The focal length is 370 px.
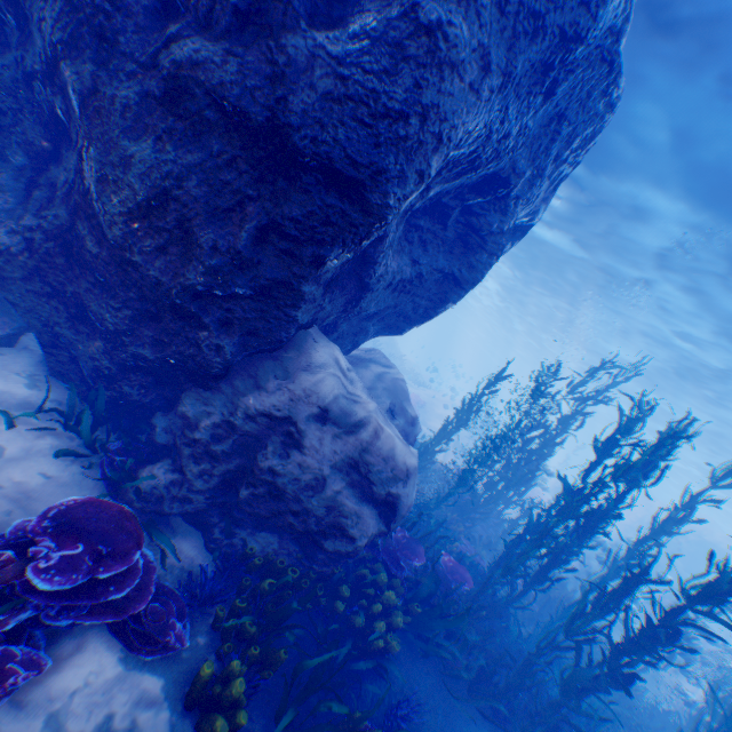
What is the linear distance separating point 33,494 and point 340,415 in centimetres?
371

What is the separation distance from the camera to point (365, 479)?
537 cm

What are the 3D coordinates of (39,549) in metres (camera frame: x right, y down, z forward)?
(-2.70, 1.52, 3.02)

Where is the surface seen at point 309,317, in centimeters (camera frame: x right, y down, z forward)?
(-82, -70, 528)

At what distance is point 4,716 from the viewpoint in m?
2.84

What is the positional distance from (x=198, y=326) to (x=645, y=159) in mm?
13412

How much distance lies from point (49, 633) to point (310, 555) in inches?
122

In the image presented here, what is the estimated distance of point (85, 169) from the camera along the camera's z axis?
3.84 metres

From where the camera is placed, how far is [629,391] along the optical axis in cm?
2989

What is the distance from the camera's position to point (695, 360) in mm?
18188

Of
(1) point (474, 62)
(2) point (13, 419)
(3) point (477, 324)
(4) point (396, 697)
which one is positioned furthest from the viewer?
(3) point (477, 324)

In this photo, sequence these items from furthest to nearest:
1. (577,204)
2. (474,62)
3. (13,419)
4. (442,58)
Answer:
(577,204) > (13,419) > (474,62) > (442,58)

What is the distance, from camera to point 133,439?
5.61 meters

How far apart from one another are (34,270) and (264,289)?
3019 millimetres

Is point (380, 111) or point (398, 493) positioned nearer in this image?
point (380, 111)

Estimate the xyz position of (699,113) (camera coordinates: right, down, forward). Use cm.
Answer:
(798, -604, 877)

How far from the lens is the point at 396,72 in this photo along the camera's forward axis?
142 inches

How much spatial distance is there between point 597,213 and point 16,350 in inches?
711

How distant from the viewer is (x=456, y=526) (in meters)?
11.1

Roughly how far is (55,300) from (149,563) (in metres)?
3.69

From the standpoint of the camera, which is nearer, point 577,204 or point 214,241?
point 214,241

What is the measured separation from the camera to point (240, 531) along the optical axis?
5402 mm

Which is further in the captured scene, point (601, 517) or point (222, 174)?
point (601, 517)
